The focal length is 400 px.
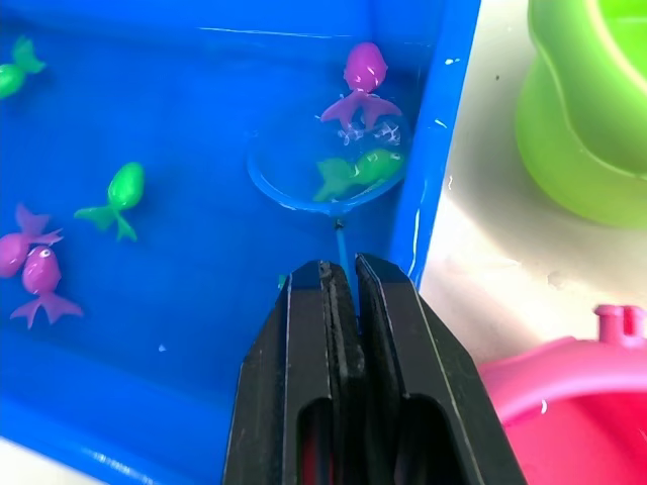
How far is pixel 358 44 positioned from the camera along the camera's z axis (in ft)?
0.57

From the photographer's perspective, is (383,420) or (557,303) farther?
(557,303)

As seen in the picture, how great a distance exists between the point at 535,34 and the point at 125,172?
16.6 centimetres

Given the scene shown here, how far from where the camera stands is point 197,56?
0.20 meters

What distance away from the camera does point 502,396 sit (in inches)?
4.02

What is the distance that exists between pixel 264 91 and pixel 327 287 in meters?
0.14

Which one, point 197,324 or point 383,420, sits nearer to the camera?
point 383,420

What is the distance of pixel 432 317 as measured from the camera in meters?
0.07

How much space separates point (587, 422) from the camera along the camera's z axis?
136mm

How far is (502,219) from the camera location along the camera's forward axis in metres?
0.18

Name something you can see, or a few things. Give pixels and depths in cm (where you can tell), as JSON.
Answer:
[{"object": "pink fish", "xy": [362, 86], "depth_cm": 16.9}, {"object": "green fish", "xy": [353, 172], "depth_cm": 16.6}, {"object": "net", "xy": [326, 170]}]

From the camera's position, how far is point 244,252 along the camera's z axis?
179 mm

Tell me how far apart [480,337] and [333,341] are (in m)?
0.13

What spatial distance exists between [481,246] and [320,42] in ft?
0.40

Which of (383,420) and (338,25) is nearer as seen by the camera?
(383,420)

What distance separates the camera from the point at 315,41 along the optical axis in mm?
188

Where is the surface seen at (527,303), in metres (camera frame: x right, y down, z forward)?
(0.087, 0.028, 0.168)

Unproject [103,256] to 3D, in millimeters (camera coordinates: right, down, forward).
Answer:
(-107, 8, 191)
